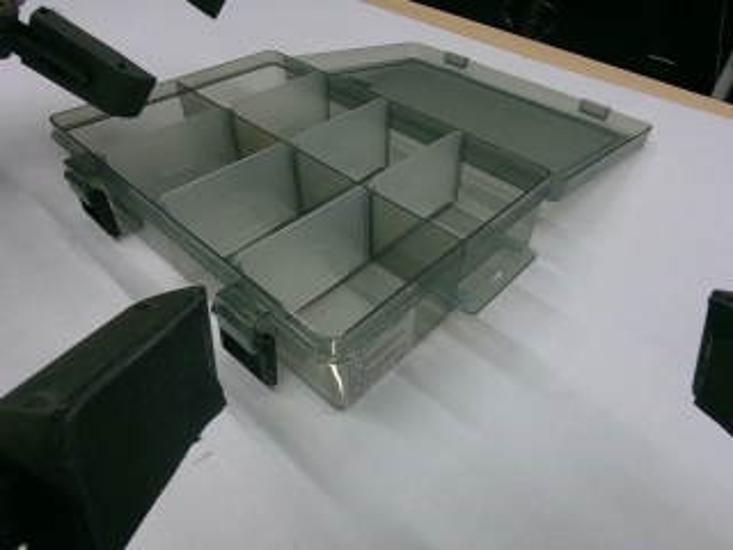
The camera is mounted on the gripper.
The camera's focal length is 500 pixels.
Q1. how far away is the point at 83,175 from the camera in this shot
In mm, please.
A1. About 226 mm from the camera.

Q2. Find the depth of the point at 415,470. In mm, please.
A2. Around 158 mm.

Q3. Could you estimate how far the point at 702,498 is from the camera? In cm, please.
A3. Around 14.8 cm.

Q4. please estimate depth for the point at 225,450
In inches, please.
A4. That's 6.5 in.

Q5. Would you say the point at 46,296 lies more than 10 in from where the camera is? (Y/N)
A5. N.

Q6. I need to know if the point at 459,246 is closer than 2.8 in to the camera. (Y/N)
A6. N.

